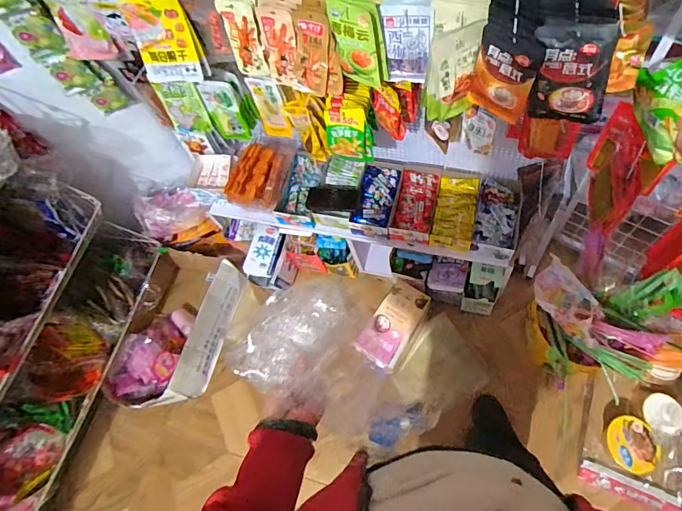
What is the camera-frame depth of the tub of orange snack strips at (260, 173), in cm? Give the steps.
Opposite edges: (271, 137), (247, 207)
Physical span across the line of sight ≈ 23.7 cm
Span in the image = √((271 − 247)² + (207 − 137)²) = 74 px
Focal length ≈ 410 px
Distance = focal length × physical span ÷ span in the image = 410 × 23.7 ÷ 74 = 131.3 cm
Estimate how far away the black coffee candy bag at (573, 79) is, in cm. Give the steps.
Opposite edges: (574, 22), (574, 122)
Physical span across the line of sight ≈ 16.6 cm
Span in the image = 122 − 22 = 100 px
Distance = focal length × physical span ÷ span in the image = 410 × 16.6 ÷ 100 = 68.1 cm
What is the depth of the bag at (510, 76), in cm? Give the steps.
Opposite edges: (522, 31), (494, 116)
Physical span across the line of sight ≈ 16.2 cm
Span in the image = √((522 − 494)² + (116 − 31)²) = 89 px
Distance = focal length × physical span ÷ span in the image = 410 × 16.2 ÷ 89 = 74.6 cm
